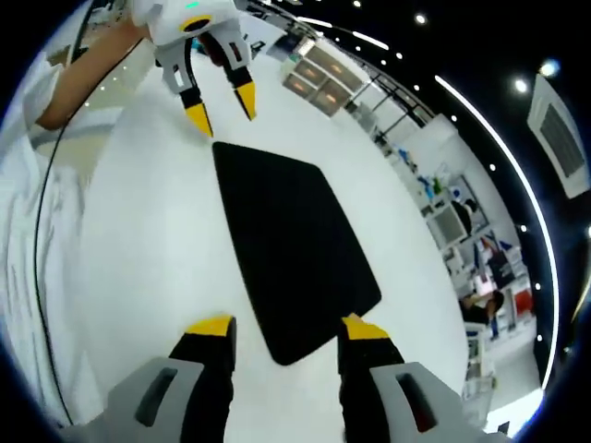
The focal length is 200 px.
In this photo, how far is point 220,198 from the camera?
0.183 m

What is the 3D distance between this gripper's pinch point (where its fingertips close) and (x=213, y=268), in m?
0.079

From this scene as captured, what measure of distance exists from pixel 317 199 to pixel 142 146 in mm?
241

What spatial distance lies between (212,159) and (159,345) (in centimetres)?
19.3

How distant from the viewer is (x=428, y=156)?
12.603 ft

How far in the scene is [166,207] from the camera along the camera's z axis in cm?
14.3

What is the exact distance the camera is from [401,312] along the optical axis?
27.9 cm

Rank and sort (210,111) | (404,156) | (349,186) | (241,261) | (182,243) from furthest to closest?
(404,156), (349,186), (210,111), (241,261), (182,243)

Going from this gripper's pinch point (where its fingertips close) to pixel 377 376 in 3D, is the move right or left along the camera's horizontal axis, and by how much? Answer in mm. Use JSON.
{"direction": "right", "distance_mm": 21}

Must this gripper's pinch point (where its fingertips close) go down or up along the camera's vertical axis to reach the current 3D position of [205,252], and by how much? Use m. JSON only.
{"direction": "up", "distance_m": 0.036}

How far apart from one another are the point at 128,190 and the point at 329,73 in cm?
67.2

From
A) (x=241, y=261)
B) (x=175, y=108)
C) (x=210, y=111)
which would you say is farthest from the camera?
(x=210, y=111)

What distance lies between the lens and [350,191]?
380 millimetres

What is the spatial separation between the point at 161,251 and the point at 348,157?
50.7cm

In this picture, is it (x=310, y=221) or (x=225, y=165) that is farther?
(x=310, y=221)

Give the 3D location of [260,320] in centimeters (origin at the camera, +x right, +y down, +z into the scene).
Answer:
(-2.4, 7.4, 14.3)

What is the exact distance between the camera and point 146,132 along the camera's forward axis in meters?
0.159

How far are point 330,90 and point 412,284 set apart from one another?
0.648 m

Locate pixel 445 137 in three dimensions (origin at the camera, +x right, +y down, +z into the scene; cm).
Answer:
(390.3, -229.3, 338.3)

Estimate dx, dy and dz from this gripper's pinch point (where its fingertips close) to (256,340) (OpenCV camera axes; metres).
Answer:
(-0.039, 0.032, 0.006)

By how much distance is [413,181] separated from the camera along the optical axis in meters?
2.240

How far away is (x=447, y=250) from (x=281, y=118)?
230.0 cm

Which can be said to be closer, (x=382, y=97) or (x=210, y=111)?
(x=210, y=111)

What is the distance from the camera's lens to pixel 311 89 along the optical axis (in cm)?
55.2

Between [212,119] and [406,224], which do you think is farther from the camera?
[406,224]

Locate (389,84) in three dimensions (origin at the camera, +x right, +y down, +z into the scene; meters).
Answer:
(3.063, -4.506, 4.286)

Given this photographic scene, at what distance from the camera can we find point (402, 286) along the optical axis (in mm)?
324
